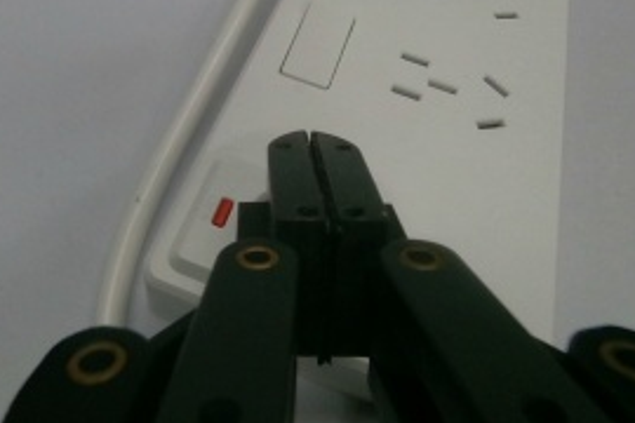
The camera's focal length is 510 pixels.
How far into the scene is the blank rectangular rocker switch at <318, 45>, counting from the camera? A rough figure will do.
14 cm
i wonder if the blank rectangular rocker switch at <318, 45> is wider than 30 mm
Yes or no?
no
